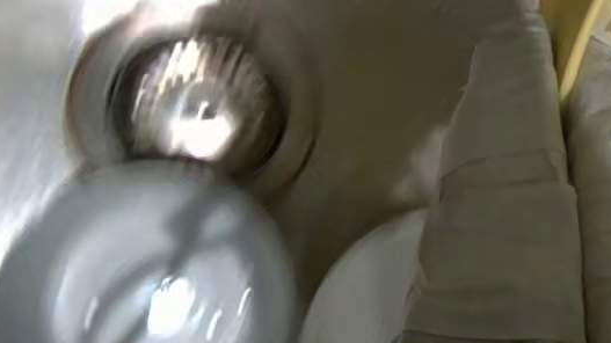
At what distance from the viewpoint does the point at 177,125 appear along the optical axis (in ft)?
1.274

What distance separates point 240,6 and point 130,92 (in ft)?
0.219

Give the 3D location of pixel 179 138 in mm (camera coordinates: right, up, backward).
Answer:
(-59, 17, -388)

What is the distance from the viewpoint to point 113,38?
383 millimetres

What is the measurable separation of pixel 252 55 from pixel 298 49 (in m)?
0.023

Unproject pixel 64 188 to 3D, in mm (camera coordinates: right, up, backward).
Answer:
(-109, -6, -385)

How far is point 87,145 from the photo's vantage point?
1.262 feet

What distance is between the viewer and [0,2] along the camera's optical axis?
37.8 centimetres

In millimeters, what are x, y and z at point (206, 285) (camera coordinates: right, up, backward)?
(-45, -54, -392)

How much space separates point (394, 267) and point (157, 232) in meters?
0.116

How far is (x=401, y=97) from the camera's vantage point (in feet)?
1.307

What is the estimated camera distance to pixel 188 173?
389mm

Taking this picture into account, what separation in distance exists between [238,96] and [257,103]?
1.0cm

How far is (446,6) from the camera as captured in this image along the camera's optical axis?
39.7 cm

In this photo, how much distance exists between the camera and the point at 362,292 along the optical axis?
0.394 m

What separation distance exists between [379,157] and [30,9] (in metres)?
0.180

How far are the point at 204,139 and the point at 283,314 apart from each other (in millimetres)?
96

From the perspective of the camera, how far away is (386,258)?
1.285 ft
